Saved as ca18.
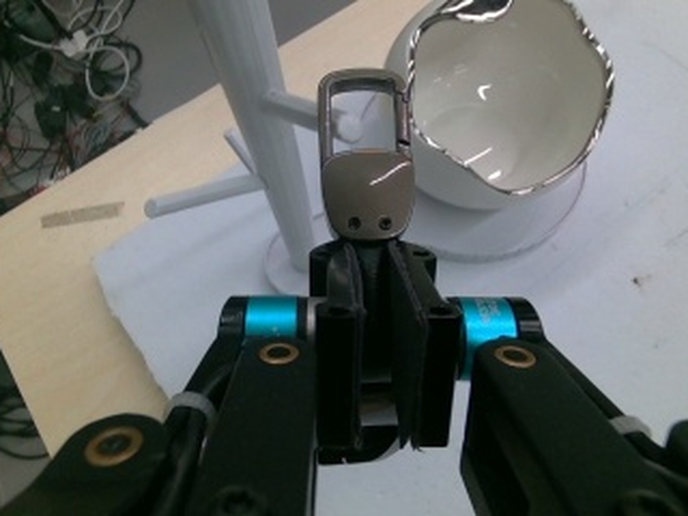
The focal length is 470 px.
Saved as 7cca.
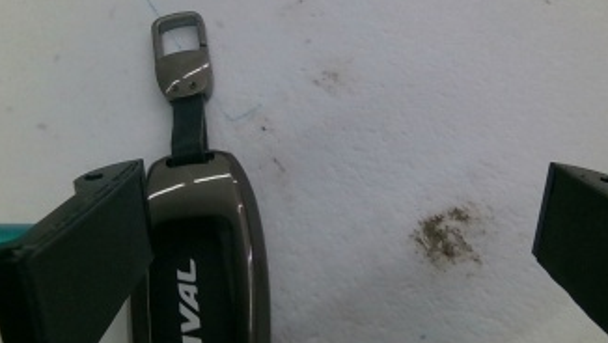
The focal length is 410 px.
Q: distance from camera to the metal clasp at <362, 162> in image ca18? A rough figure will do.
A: 12 cm
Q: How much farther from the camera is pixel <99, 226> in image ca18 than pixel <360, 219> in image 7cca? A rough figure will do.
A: 22 cm
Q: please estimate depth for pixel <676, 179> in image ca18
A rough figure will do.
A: 35 cm
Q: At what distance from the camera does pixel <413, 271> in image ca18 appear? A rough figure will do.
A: 10 cm
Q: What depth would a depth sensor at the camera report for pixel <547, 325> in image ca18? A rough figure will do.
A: 32 cm
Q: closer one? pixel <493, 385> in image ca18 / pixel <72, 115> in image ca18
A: Pixel <493, 385> in image ca18
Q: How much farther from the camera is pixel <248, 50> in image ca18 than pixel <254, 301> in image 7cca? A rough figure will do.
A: 2 cm
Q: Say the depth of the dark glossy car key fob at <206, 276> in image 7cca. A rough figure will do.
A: 12 cm
